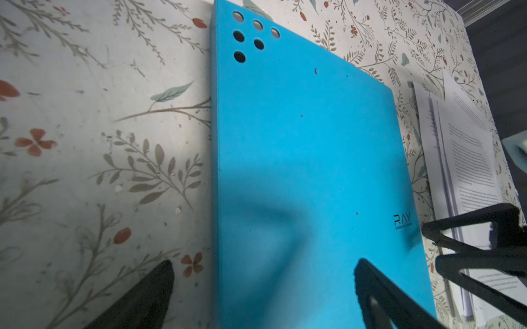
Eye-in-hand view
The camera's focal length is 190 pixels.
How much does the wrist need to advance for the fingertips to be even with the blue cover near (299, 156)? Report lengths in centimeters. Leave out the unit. 5.5
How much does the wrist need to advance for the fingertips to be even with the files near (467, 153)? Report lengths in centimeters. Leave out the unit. 23.5
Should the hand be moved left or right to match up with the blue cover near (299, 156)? right
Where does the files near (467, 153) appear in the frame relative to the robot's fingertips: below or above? Above
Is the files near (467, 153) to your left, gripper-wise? No
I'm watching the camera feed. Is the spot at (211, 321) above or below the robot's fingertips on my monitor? Below
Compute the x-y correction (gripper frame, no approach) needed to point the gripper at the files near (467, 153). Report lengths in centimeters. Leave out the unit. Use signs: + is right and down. 36.6, 4.4
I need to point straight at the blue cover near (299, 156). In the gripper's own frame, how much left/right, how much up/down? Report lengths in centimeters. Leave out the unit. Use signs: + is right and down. 2.6, -3.5
